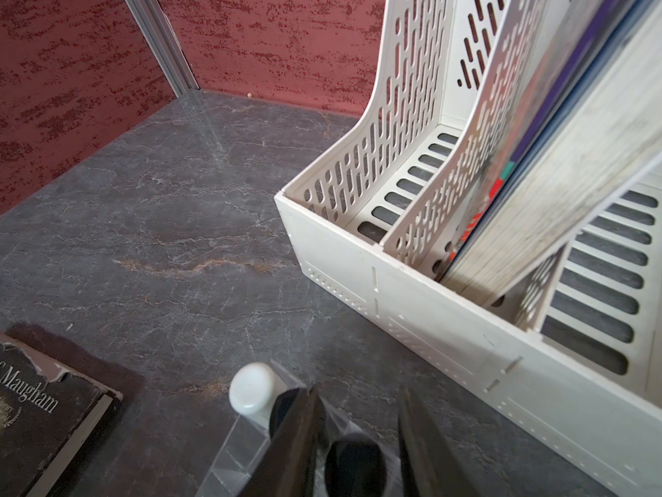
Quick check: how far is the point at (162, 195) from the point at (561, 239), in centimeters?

It's about 39.4 cm.

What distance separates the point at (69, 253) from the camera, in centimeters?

32.7 cm from the camera.

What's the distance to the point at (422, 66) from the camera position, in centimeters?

Looks like 26.1 cm.

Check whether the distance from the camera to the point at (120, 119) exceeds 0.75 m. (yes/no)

no

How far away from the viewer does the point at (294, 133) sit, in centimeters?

Its depth is about 40.2 cm.

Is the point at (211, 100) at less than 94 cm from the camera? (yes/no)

yes

